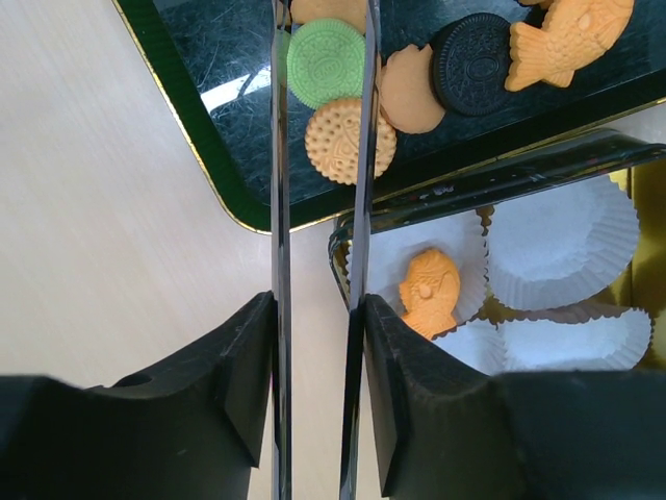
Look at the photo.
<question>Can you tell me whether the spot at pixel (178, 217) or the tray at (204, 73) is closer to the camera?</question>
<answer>tray at (204, 73)</answer>
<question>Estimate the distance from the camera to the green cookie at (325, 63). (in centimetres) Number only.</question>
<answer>19.7</answer>
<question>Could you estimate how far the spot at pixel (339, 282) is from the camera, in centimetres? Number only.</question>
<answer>21.6</answer>
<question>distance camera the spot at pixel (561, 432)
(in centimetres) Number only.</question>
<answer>3.1</answer>
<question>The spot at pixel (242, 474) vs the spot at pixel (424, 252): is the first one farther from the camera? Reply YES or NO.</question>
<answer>NO</answer>
